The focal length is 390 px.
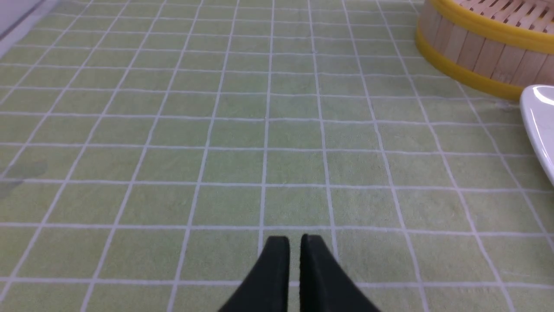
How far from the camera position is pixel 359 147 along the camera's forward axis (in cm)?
33.6

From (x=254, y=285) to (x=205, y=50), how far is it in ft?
1.333

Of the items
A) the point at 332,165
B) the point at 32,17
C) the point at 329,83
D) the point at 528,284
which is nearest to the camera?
the point at 528,284

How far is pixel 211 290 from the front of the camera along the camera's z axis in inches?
9.36

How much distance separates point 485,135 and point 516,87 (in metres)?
0.073

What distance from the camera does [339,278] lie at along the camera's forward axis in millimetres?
89

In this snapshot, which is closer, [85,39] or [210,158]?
[210,158]

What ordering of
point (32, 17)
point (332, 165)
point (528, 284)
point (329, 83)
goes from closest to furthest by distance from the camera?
point (528, 284) → point (332, 165) → point (329, 83) → point (32, 17)

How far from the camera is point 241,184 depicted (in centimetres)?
30.2

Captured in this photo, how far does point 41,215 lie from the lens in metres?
0.276

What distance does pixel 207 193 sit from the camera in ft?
0.967

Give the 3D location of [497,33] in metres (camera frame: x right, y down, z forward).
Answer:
(0.205, -0.120, 0.369)

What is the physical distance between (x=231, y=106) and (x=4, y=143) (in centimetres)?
19.5

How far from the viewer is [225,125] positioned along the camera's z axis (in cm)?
35.5

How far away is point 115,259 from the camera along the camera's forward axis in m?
0.252

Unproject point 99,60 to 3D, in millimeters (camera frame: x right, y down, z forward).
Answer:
(-199, -111, 434)

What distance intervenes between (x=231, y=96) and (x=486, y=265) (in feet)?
0.859

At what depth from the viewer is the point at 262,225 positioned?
27.5cm

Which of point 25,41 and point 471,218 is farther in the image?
point 25,41

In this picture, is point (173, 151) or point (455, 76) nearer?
point (173, 151)

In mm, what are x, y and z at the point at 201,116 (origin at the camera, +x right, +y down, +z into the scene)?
(-73, -41, 364)

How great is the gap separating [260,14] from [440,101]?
10.69 inches

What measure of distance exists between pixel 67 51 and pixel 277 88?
250mm
